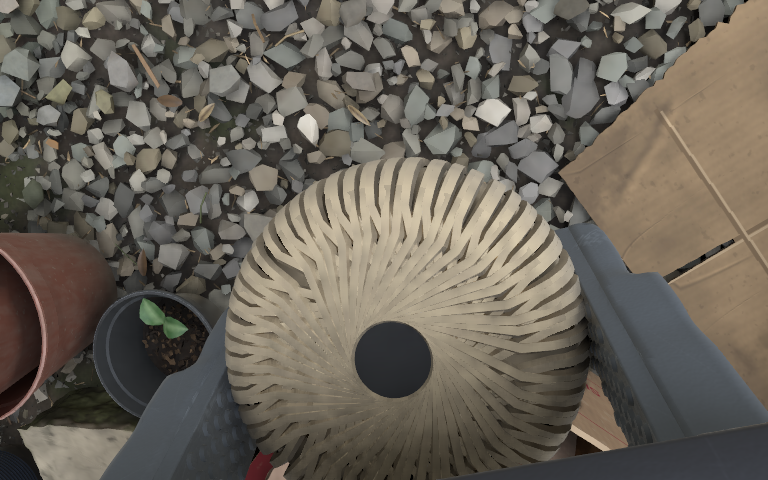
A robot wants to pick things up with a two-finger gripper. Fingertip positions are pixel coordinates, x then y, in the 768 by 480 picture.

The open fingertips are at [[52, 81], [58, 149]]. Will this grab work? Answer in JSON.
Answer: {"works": false, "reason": "blocked"}

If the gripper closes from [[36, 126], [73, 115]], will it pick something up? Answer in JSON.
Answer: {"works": true}

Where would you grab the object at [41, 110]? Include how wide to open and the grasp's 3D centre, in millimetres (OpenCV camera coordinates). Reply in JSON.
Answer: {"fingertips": [[40, 100], [69, 132]], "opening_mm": 39, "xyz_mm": [-297, -112, 565]}

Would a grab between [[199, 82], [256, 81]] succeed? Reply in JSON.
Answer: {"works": true}

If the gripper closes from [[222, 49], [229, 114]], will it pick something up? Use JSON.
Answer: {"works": true}

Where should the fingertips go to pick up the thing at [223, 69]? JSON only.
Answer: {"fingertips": [[223, 110], [233, 53]]}

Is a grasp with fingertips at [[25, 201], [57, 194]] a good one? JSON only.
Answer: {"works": false, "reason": "blocked"}

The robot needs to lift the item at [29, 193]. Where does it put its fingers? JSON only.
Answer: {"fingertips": [[10, 200], [69, 182]]}

